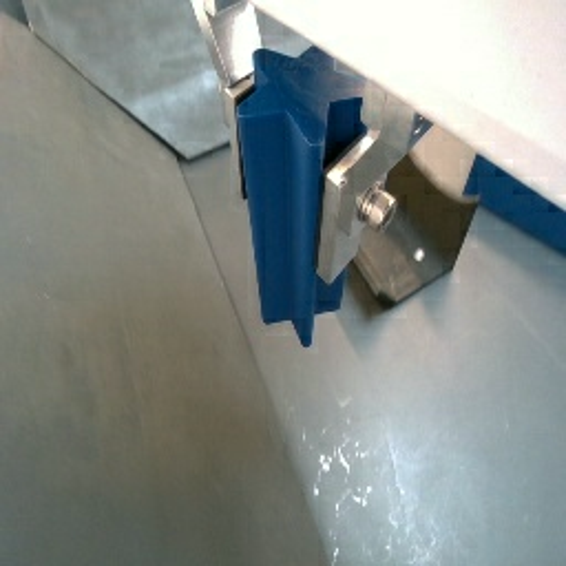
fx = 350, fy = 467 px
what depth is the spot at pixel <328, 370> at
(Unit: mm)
319
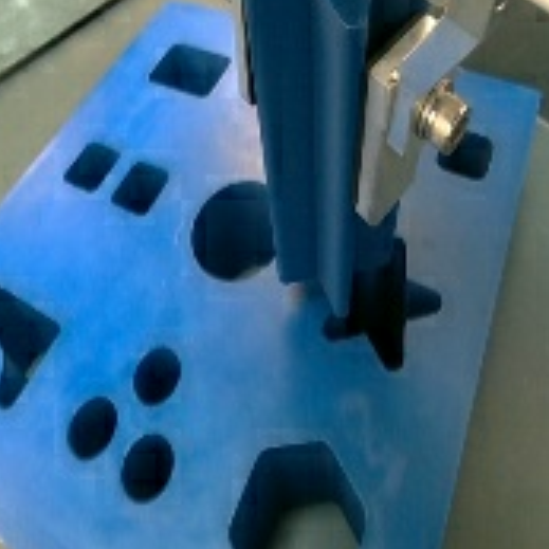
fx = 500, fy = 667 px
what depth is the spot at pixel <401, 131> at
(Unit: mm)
112
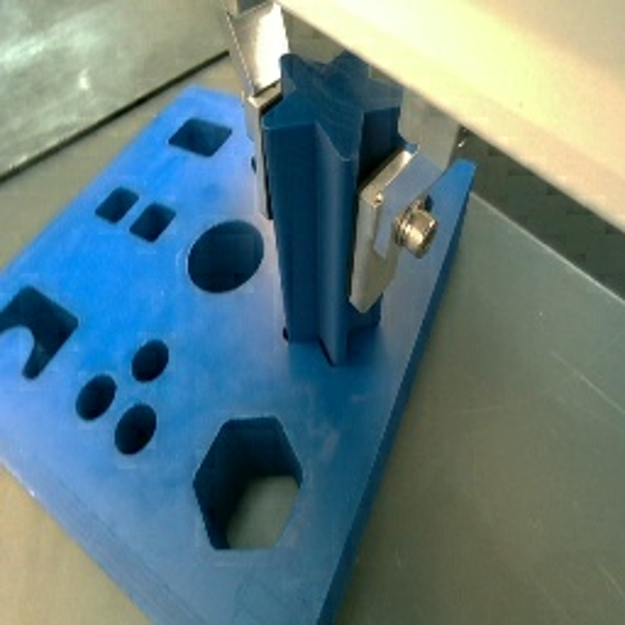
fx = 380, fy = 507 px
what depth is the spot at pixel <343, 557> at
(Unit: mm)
138
